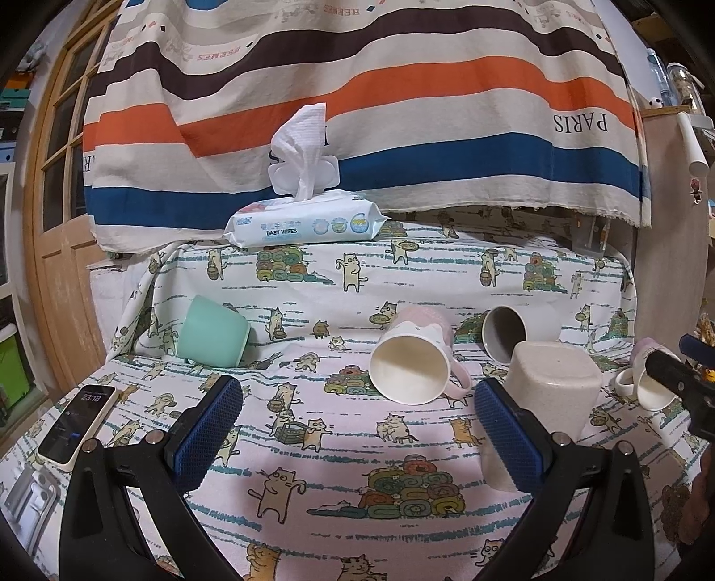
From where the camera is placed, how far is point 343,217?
0.345 meters

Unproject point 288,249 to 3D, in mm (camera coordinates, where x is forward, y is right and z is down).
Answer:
(364, -92, -67)

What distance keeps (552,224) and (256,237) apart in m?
0.616

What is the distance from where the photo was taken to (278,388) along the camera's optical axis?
0.296 m

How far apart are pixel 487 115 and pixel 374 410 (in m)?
0.432

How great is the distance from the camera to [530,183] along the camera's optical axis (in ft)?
1.024

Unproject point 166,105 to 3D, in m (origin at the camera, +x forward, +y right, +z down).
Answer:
(0.260, -0.285, -0.290)

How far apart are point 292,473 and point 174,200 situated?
0.409 meters

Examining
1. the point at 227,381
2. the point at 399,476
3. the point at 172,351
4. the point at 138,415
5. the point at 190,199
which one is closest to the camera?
the point at 227,381

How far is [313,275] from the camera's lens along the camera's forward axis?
370 mm

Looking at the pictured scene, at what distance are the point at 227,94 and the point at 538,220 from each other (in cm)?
65.6

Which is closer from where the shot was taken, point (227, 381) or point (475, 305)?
point (227, 381)

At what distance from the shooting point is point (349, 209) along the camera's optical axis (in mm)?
345

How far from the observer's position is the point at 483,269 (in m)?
0.365

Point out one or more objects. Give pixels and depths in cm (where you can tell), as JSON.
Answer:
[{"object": "striped hanging cloth", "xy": [357, 111], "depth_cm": 35.6}, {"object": "beige square cup", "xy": [552, 393], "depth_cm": 12.5}, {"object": "phone", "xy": [75, 424]}, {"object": "pink mug", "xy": [413, 357], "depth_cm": 27.2}, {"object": "mint cup", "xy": [212, 333], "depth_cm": 32.4}]

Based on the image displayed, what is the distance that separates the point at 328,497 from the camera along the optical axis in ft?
0.533

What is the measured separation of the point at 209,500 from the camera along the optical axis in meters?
0.143

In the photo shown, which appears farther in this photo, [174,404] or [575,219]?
[575,219]
